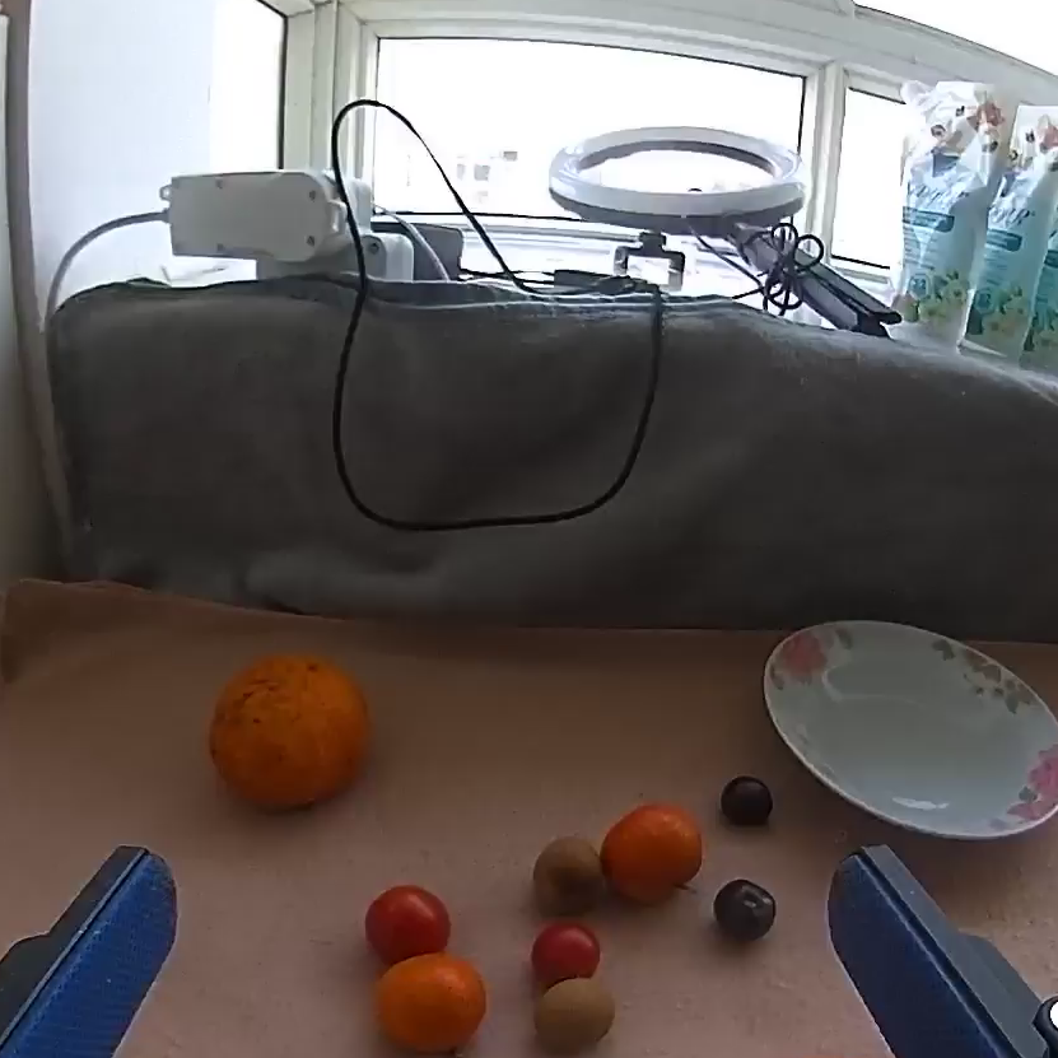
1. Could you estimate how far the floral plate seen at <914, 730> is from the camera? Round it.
39 cm.
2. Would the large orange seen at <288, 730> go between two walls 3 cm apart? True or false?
False.
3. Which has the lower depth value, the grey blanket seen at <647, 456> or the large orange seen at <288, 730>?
The large orange.
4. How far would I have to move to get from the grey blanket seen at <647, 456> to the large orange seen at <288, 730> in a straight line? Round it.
22 cm.
